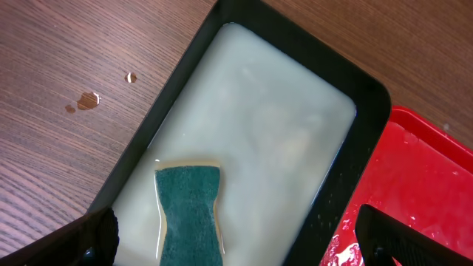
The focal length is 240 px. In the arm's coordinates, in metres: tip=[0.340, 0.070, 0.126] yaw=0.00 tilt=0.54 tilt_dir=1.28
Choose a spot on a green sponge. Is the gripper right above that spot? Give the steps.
Green sponge: pixel (188, 183)
Going straight down, the gripper lands at: (213, 181)
Gap right in the picture ≈ -0.021 m
Gap up in the picture ≈ -0.001 m
Picture right, in the arm's axes = (cos(yaw), sin(yaw)) = (cos(0.00), sin(0.00)) = (1.000, 0.000)
Picture up, in the arm's axes = (-sin(yaw), cos(yaw)) = (0.000, 1.000)
Move = gap right * picture right + gap up * picture up = -0.021 * (1.000, 0.000) + (-0.001) * (0.000, 1.000) = (-0.021, -0.001) m
New position = tip + move = (0.340, 0.070) + (-0.021, -0.001) = (0.319, 0.069) m
Length of the move = sqrt((-0.021)^2 + (-0.001)^2) = 0.021 m
Lined up (within 0.02 m)? 0.021 >= 0.02, so no
